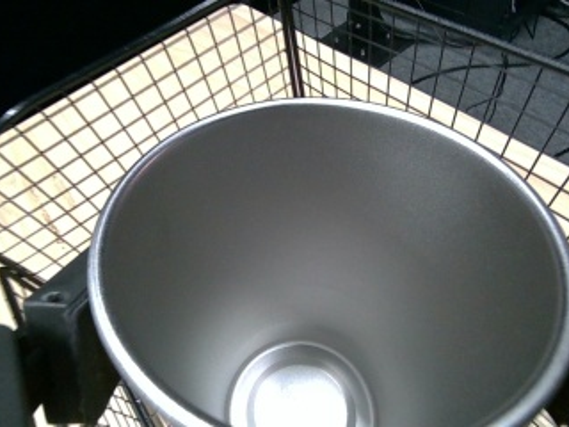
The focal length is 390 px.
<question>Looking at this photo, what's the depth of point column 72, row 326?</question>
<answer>61 millimetres.</answer>
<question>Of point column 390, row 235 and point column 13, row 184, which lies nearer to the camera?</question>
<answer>Point column 390, row 235.</answer>
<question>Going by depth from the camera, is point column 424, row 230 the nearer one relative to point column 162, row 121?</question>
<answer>Yes.</answer>
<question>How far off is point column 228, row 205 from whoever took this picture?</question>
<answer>98 millimetres.</answer>
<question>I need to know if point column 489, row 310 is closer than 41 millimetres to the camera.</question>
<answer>No.</answer>
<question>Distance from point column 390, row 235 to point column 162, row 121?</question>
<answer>347 millimetres.</answer>
